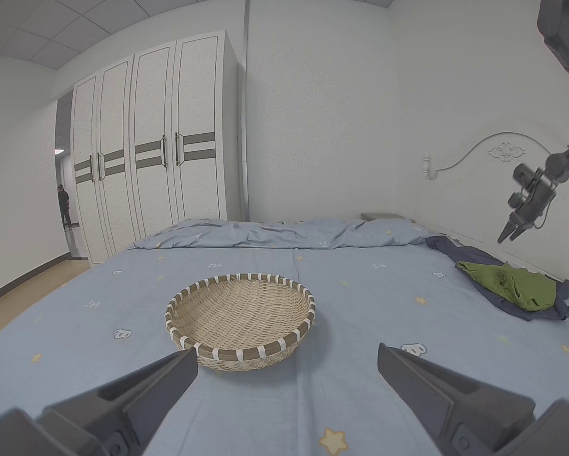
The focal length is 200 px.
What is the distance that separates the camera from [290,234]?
94.6cm

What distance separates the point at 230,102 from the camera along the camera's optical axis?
1.465 m

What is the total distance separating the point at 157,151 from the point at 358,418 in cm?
175.4

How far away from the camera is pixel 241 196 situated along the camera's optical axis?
189.8 cm

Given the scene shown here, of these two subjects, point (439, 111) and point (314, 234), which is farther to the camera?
point (439, 111)

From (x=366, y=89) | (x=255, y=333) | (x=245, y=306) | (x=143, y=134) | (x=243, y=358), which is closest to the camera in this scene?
(x=243, y=358)

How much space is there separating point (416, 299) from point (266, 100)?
1.960 m

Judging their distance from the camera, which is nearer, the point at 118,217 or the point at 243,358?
the point at 243,358

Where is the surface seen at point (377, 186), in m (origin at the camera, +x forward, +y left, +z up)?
(1.911, -0.947, 0.435)

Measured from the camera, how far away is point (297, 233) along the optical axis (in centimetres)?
95.0

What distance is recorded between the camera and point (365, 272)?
24.70 inches

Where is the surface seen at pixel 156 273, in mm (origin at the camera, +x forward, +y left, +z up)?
(635, 468, -154)

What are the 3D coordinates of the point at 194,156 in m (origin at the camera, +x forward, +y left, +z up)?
(1.331, 0.643, 0.526)

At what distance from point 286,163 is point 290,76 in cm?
86.9

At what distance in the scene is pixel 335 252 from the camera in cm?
83.0

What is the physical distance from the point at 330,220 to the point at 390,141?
134.8cm

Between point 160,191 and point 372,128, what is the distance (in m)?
1.982

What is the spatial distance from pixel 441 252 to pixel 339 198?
1214 mm

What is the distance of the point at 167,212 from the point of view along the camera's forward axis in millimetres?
1417

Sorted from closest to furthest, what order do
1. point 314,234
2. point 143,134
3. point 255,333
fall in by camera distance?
point 255,333 < point 314,234 < point 143,134

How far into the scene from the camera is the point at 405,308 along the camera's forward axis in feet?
1.372

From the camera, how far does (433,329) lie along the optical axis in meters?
0.330

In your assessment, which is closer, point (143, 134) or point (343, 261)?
point (343, 261)
